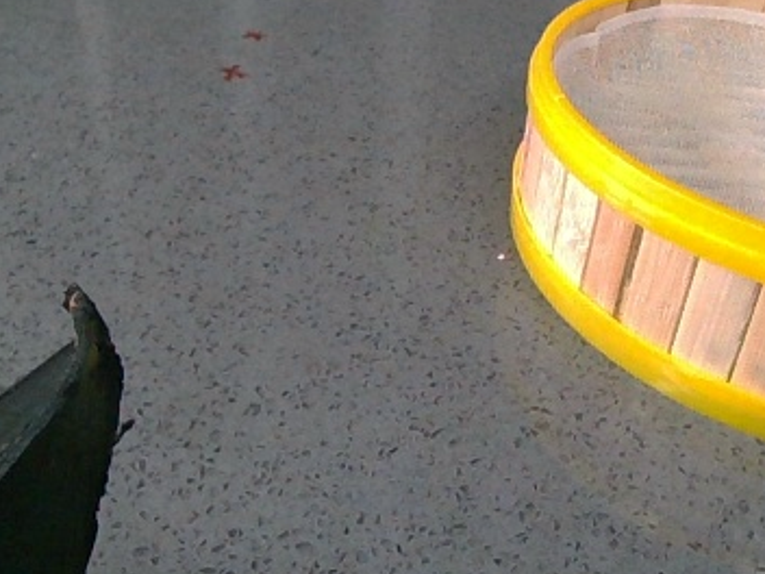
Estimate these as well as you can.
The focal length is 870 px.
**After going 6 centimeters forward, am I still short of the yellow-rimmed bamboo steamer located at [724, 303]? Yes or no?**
Yes.

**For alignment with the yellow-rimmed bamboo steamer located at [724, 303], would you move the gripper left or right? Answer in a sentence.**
Relative to the gripper, the yellow-rimmed bamboo steamer located at [724, 303] is on the right.

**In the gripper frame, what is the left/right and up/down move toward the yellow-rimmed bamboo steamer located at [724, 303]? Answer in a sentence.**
Aligning the claw with the yellow-rimmed bamboo steamer located at [724, 303] in the gripper's frame takes 8.2 centimeters to the right and 8.0 centimeters down.

